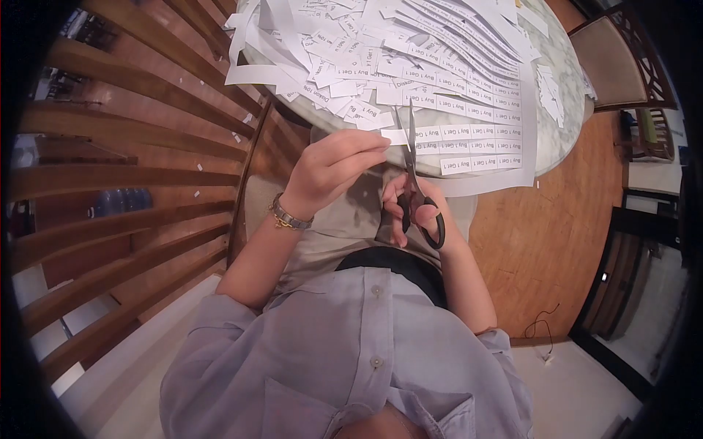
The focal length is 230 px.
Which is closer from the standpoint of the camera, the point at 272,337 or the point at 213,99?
the point at 272,337

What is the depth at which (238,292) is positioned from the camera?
0.240 m

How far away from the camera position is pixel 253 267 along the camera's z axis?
0.237m

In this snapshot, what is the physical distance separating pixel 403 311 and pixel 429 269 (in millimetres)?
140

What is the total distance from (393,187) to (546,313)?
173.0cm

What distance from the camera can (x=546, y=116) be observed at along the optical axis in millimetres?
221

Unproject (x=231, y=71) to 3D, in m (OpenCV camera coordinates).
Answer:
(-0.168, -0.201, 0.229)

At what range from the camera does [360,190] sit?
356 mm

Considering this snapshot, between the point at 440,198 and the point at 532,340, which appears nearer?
the point at 440,198

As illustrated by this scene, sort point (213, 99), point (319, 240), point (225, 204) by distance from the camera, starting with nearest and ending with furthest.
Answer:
point (319, 240) < point (225, 204) < point (213, 99)

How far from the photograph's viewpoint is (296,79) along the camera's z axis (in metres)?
0.217

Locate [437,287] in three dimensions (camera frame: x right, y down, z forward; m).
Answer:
(0.133, 0.110, 0.326)

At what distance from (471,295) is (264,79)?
1.221 ft

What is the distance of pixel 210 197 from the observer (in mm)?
1074

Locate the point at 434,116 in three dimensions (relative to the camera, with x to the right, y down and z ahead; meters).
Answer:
(0.092, -0.114, 0.225)

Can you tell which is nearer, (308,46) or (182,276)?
(308,46)

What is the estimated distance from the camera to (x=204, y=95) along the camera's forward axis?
0.916 meters

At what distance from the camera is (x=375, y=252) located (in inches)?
12.29

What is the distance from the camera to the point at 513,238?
99.3 centimetres

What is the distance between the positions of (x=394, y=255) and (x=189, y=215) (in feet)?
2.109

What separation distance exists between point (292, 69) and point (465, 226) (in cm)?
36.2

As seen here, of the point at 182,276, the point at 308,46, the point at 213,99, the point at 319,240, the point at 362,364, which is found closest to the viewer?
the point at 362,364

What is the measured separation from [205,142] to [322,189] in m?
0.626
